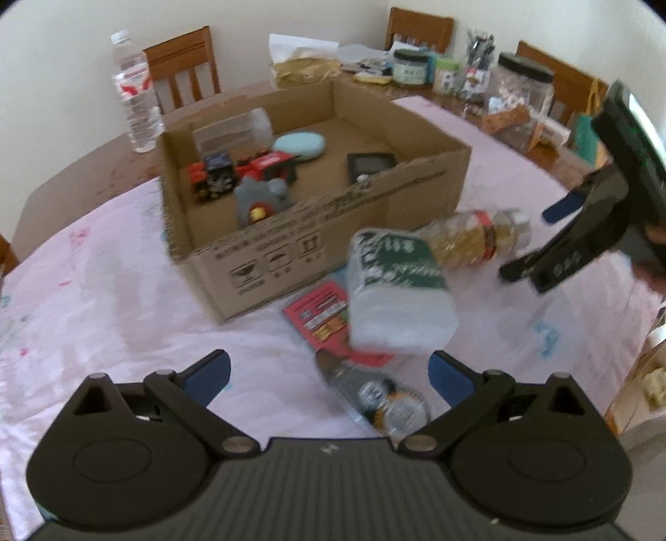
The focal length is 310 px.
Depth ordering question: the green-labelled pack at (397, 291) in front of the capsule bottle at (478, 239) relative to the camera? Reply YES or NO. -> YES.
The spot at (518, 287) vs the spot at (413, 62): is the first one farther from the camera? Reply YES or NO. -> NO.
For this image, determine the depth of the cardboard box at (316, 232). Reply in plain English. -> The cardboard box at (316, 232) sits about 20.8 cm away.
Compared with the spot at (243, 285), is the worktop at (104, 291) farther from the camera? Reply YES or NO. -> YES.
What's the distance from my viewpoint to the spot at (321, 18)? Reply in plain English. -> Approximately 104.0 cm.
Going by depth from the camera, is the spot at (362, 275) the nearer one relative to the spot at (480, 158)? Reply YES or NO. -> YES.
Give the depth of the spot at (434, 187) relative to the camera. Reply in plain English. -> Estimated at 23.9 cm.
